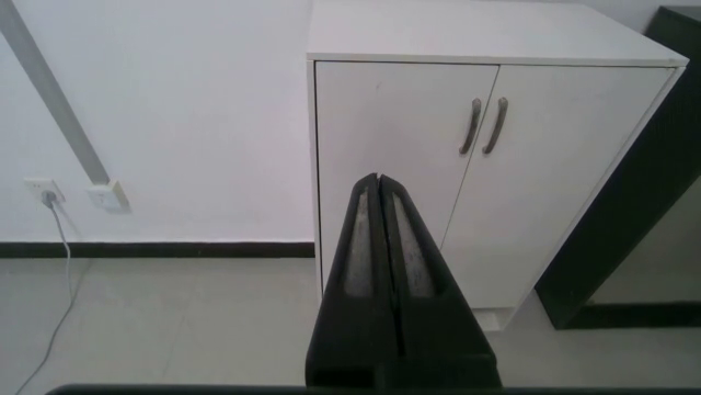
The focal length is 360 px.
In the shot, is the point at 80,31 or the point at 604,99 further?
the point at 80,31

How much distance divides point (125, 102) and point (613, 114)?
2.925 ft

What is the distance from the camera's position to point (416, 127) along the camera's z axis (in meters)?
0.509

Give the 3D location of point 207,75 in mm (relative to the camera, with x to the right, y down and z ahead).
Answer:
(-283, -253, 725)

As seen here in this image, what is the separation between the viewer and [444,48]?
0.455 m

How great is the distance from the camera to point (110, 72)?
2.347 ft

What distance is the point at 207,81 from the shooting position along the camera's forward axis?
0.733 m

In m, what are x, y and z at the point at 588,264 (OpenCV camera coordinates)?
(0.564, 0.151, 0.833)

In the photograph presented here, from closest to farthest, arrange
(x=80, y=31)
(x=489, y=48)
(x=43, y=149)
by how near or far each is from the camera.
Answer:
(x=489, y=48) < (x=80, y=31) < (x=43, y=149)

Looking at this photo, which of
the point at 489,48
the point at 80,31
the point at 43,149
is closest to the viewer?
the point at 489,48

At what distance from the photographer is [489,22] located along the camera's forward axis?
542 mm

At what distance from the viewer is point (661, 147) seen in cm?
65.7

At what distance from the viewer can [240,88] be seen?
29.21 inches

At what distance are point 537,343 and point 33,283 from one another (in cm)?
141.5

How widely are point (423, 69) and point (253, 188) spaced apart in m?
0.595

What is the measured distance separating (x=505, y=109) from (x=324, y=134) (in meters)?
0.252

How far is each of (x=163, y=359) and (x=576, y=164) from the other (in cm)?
99.3

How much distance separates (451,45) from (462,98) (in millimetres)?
69

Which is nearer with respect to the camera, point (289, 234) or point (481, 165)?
point (481, 165)

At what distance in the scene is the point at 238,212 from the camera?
3.219ft

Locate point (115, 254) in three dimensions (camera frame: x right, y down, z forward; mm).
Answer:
(-692, 159, 1068)

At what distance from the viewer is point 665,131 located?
0.651 metres

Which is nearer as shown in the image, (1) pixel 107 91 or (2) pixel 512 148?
(2) pixel 512 148
